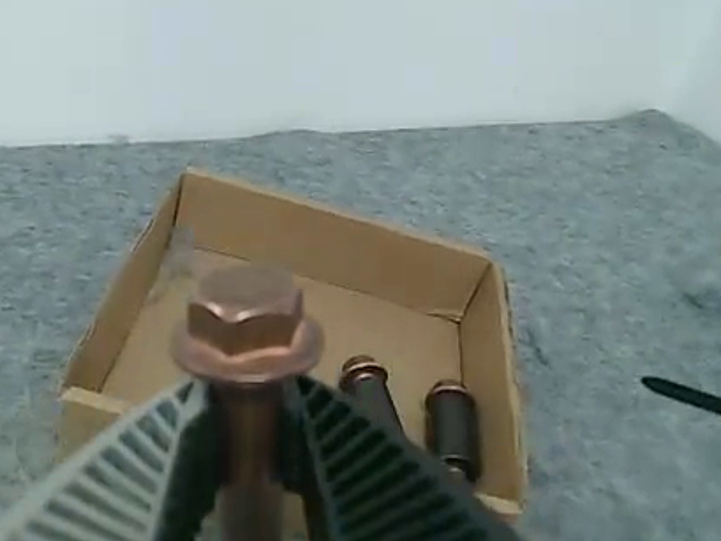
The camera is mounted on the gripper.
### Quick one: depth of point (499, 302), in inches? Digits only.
19.3

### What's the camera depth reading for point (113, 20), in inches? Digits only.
21.8

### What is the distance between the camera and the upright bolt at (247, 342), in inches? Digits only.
4.3

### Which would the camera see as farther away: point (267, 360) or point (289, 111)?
point (289, 111)

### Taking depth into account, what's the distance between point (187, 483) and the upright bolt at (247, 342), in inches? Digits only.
0.8

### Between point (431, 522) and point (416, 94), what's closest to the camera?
point (431, 522)

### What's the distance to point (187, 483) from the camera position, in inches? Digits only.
4.0

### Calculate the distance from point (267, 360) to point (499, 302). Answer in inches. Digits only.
15.4

